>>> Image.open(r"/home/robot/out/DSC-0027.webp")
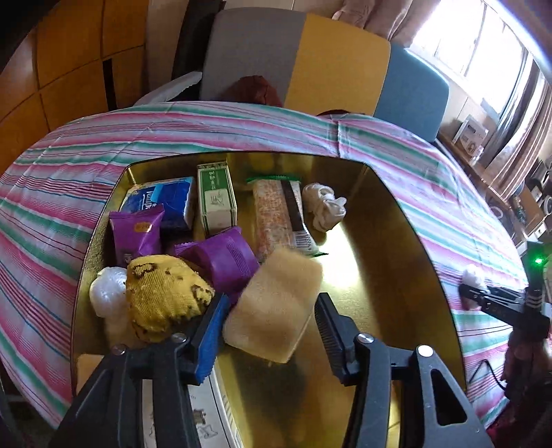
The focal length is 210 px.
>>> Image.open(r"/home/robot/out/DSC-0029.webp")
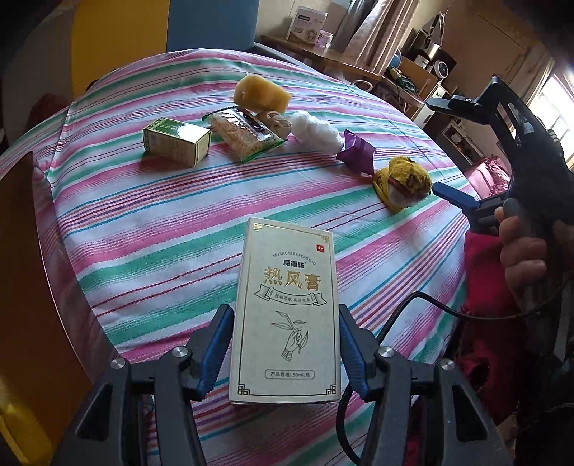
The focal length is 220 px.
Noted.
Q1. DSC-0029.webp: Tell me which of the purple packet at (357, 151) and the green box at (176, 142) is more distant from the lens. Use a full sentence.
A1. Measured from the camera, the farther of the purple packet at (357, 151) and the green box at (176, 142) is the purple packet.

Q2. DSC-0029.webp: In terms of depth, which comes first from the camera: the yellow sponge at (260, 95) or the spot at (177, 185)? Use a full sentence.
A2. Comparing how far the yellow sponge at (260, 95) and the spot at (177, 185) are from the camera, the nearer is the spot at (177, 185).

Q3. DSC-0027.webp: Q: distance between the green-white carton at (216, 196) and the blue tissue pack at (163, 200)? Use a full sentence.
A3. The distance separating the green-white carton at (216, 196) and the blue tissue pack at (163, 200) is roughly 4.9 centimeters.

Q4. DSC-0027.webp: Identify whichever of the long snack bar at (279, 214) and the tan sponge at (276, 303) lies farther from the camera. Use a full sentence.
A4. Of the two, the long snack bar at (279, 214) and the tan sponge at (276, 303), the farther is the long snack bar.

